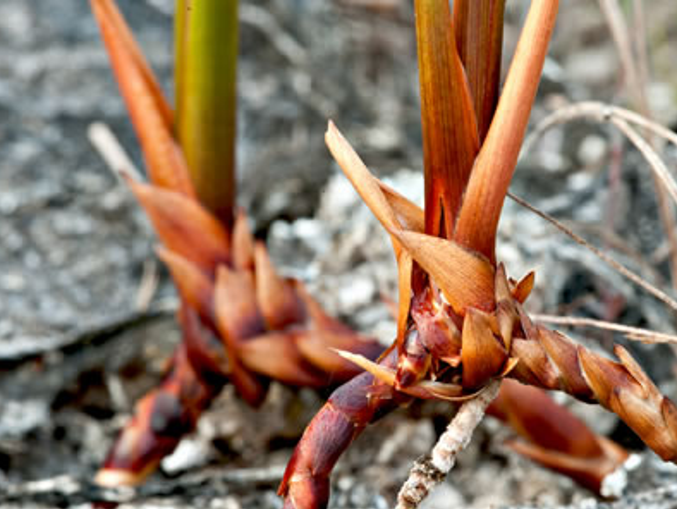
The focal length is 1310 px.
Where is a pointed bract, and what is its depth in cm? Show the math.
Position in the image: (184, 226)
Endpoints: (128, 181), (225, 262)
Apparent size = sqrt((225 - 128)^2 + (262 - 181)^2) = 126 px
Actual size: about 2.4 cm
Distance from the camera = focal length * actual size / apparent size = 1310 * 2.4 / 126 = 25.0 cm
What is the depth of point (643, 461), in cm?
25.2
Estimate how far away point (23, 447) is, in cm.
27.7
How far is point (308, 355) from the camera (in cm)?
24.9
